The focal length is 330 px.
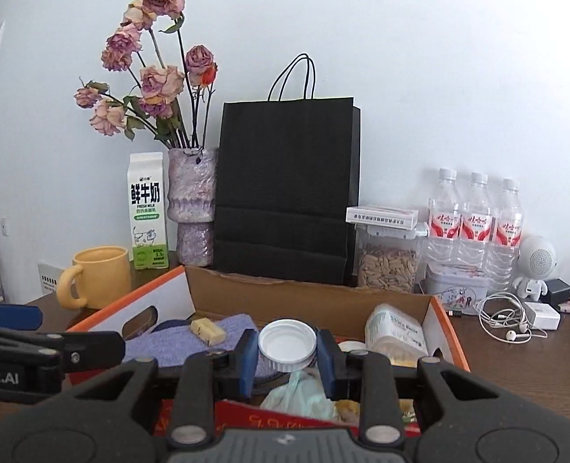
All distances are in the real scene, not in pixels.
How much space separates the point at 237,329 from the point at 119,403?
277 millimetres

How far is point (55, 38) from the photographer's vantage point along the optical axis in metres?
0.885

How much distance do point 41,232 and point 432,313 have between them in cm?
133.3

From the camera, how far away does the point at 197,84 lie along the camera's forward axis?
52.2 cm

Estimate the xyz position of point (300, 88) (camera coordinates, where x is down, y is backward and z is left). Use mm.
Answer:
(-289, -623, -31)

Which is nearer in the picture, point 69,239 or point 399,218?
point 399,218

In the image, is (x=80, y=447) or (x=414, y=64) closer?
(x=80, y=447)

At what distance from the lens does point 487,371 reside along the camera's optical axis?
307 millimetres

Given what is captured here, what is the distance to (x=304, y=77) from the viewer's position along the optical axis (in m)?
0.616

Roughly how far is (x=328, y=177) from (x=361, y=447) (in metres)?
0.500

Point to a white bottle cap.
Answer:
(288, 346)

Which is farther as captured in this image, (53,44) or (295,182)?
(53,44)

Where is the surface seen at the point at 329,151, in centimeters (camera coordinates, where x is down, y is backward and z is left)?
(-13.0, -52.3, -7.1)

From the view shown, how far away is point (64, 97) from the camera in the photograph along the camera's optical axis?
890mm

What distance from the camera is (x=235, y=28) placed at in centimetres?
65.1

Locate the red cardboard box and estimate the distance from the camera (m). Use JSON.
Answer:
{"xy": [242, 417], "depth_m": 0.177}

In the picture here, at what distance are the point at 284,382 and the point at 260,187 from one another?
393 mm

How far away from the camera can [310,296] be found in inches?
15.45

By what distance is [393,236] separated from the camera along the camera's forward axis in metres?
0.491
